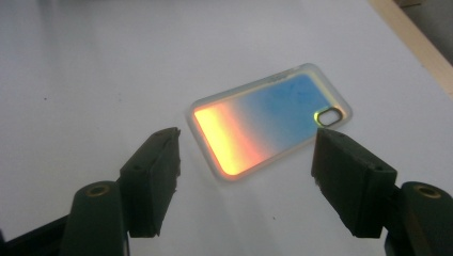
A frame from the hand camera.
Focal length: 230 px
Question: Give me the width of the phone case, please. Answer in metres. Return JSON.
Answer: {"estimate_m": 0.077}

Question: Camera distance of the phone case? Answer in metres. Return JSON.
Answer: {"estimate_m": 0.219}

